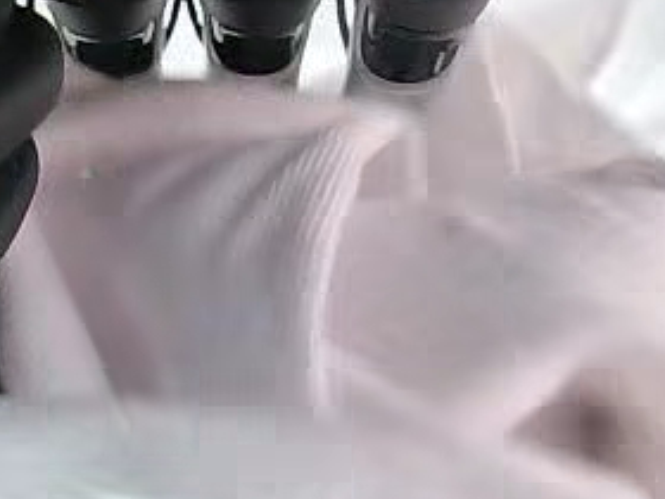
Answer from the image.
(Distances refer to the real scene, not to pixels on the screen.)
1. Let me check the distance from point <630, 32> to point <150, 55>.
134 millimetres
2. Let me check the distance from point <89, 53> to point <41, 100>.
36 millimetres
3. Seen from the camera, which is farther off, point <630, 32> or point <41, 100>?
point <630, 32>
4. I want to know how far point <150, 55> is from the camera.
110 millimetres
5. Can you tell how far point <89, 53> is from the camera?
104 millimetres
